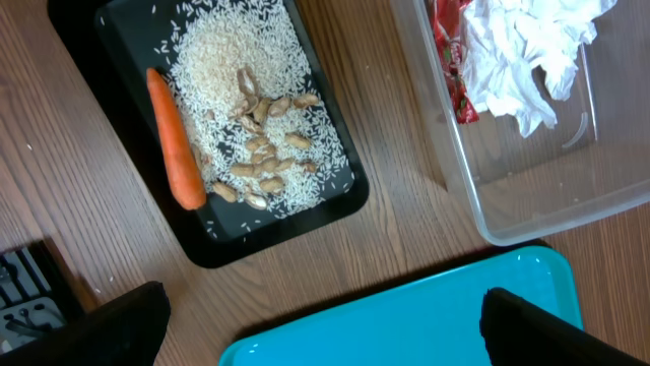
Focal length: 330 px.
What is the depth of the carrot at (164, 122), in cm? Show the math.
Actual size ≈ 13.4 cm
Opposite edges: (147, 70), (194, 208)
Size in pixels = √((194 - 147)² + (208 - 70)²) = 146 px
Depth = focal length · actual size / size in pixels = 330 · 13.4 / 146 = 30.3 cm
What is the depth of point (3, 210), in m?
0.338
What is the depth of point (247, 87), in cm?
30.8
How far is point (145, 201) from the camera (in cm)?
34.0
